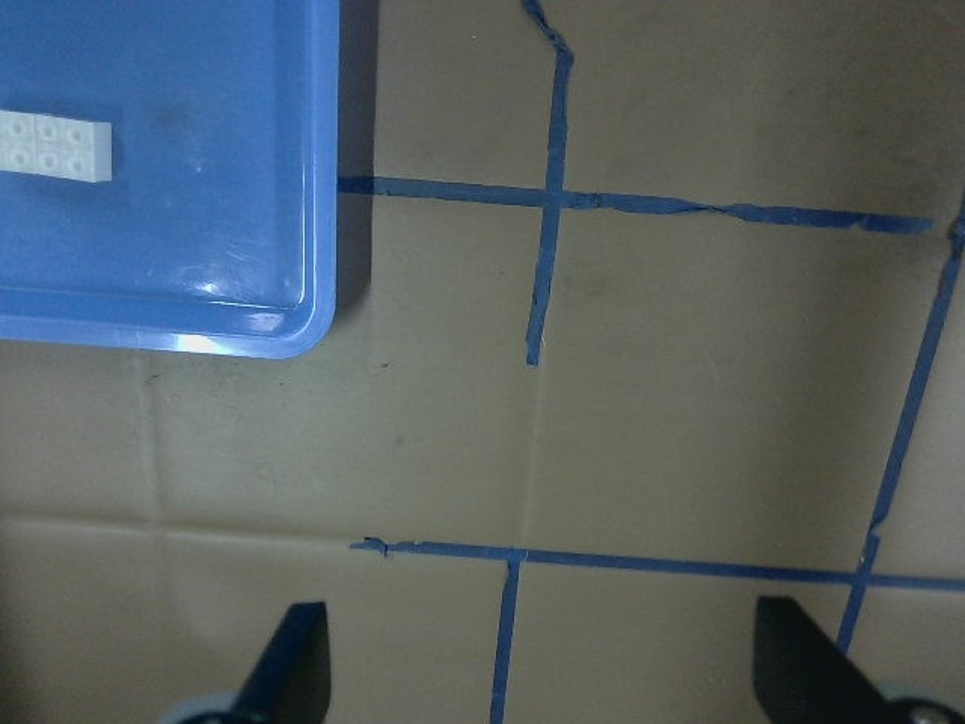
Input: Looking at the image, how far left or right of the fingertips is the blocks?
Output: Left: 24.9 cm.
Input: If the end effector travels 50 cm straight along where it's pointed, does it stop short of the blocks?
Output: Nope.
